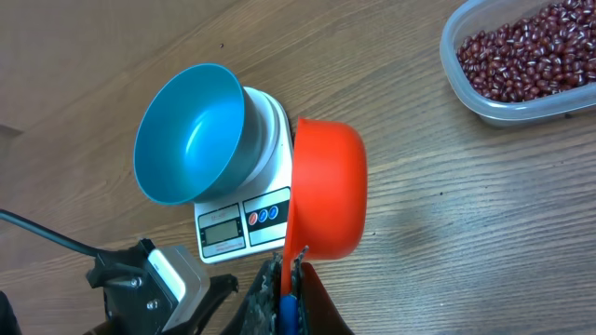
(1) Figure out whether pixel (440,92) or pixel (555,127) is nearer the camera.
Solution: Pixel (555,127)
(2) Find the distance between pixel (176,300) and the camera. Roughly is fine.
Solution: 19 centimetres
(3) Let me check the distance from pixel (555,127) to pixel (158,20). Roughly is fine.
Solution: 60 centimetres
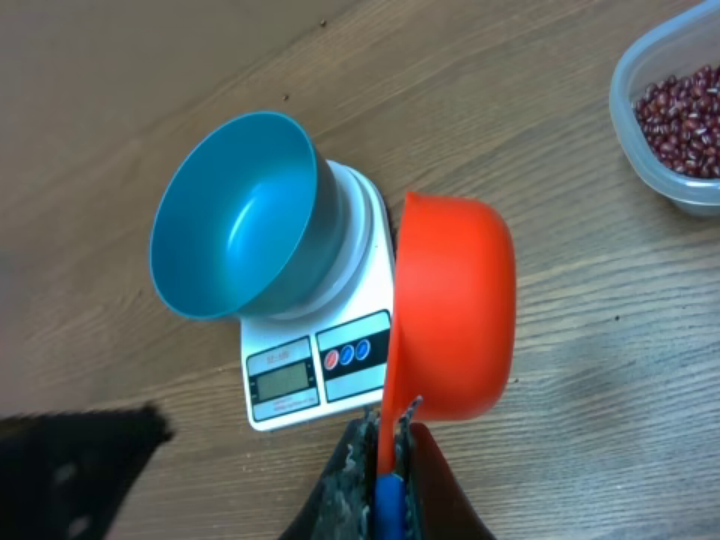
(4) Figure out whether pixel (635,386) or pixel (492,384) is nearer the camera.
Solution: Pixel (492,384)
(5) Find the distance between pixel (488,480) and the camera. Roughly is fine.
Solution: 31 centimetres
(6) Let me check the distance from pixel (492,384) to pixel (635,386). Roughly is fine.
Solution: 22 centimetres
